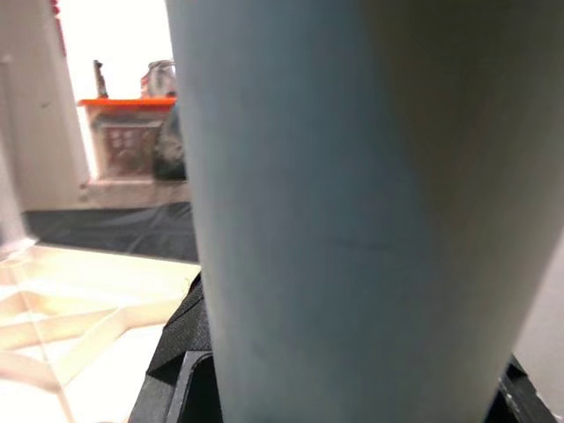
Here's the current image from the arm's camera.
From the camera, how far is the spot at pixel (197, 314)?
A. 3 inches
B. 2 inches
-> A. 3 inches
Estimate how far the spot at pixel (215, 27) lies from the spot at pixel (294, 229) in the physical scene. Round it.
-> 1 inch
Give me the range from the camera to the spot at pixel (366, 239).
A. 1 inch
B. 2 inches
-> B. 2 inches
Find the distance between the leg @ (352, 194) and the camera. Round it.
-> 2 inches
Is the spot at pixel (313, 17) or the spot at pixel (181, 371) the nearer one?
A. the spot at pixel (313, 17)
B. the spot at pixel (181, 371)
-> A. the spot at pixel (313, 17)
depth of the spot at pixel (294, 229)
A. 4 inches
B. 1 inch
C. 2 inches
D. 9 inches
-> C. 2 inches
